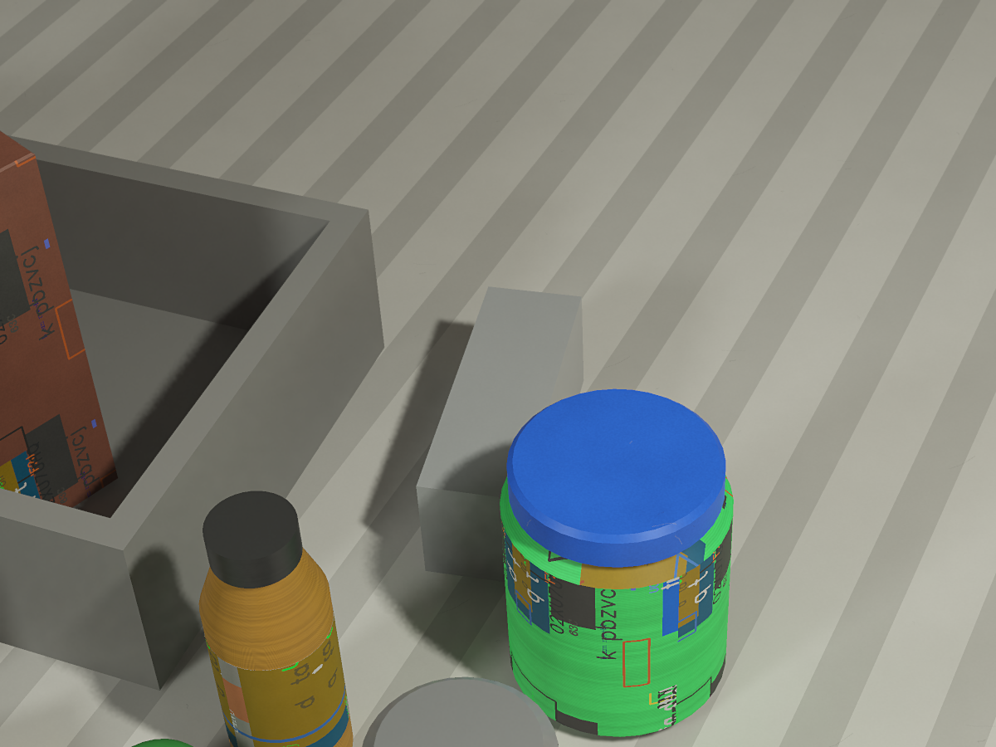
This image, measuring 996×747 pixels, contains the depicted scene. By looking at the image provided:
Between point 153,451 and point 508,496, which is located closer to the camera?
point 508,496

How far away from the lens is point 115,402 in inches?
31.64

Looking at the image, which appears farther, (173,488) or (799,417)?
(799,417)

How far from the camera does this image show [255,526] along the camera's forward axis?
594mm

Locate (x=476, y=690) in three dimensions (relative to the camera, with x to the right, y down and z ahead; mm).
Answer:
(-6, 86, 514)

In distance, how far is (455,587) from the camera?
0.721 m

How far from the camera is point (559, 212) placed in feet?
2.927

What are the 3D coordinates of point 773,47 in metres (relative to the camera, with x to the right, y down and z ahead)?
(0.144, -0.170, 0.989)

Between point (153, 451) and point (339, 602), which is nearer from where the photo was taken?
point (339, 602)

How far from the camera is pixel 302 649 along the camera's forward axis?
1.999ft

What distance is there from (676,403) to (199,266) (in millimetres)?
267

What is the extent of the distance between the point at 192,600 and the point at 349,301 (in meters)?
0.147

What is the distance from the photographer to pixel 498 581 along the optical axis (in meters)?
0.722

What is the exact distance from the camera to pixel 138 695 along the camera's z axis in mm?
689

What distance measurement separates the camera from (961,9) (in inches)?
39.67

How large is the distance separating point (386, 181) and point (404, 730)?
17.88 inches

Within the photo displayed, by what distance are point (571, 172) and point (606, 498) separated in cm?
33.6
